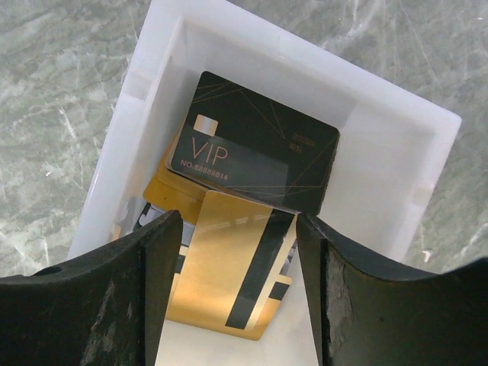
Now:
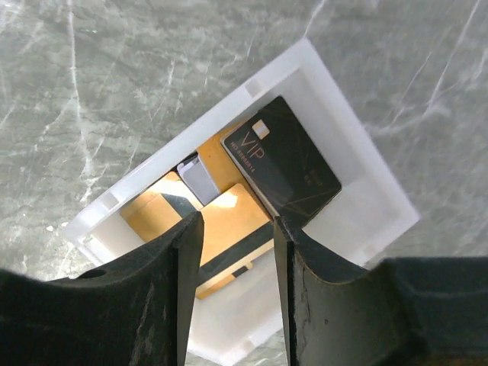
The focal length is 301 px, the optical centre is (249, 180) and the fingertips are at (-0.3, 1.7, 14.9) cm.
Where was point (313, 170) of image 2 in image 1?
[295, 132]
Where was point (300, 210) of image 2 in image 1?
[307, 187]
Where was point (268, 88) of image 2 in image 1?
[159, 73]
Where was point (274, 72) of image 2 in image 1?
[152, 49]
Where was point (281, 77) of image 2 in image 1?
[168, 49]
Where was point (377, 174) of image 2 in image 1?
[373, 92]
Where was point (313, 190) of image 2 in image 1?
[308, 154]
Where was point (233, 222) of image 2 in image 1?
[235, 242]
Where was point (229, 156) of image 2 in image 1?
[189, 179]
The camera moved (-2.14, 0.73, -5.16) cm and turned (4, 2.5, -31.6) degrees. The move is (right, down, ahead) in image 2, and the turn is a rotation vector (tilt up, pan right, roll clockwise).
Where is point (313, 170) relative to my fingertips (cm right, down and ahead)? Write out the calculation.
Match in image 1: (295, 132)
Lens distortion: small
With the camera's turn undone = (295, 132) rotated by (-4, -2.5, 31.6) degrees = (295, 180)
Disparity in x = 295 − 313 = -18 px
Pixels from centre = 295 − 249 = 46 px
Depth = (focal length × move right − pixels from centre × move ahead) / disparity = (301 × (-2.14) − 46 × (-5.16)) / (-18) = (-644.14 − (-237.36)) / (-18) = -406.78 / (-18) = 22.6 cm
Right of the camera = (x − centre x) × depth / focal length = (313 − 249) × 22.6 / 301 = 4.8 cm
Down from the camera = (y − centre y) × depth / focal length = (170 − 180) × 22.6 / 301 = -0.8 cm
Offset = (right, down, depth) − fingertips = (4.8, -0.8, 22.6) − (-0.3, 1.7, 14.9) = (5.1, -2.5, 7.7) cm
Between the fingers? no
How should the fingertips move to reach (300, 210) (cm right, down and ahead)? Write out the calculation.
Match in image 1: (307, 187)
Lens distortion: small
With the camera's turn undone = (307, 187) rotated by (-4, -2.5, 31.6) degrees = (277, 233)
Disparity in x = 277 − 300 = -23 px
Pixels from centre = 277 − 249 = 28 px
Depth = (focal length × move right − pixels from centre × move ahead) / disparity = (301 × (-2.14) − 28 × (-5.16)) / (-23) = (-644.14 − (-144.48)) / (-23) = -499.66 / (-23) = 21.7 cm
Right of the camera = (x − centre x) × depth / focal length = (300 − 249) × 21.7 / 301 = 3.7 cm
Down from the camera = (y − centre y) × depth / focal length = (210 − 180) × 21.7 / 301 = 2.2 cm
Offset = (right, down, depth) − fingertips = (3.7, 2.2, 21.7) − (-0.3, 1.7, 14.9) = (4.0, 0.5, 6.8) cm
Between the fingers? no
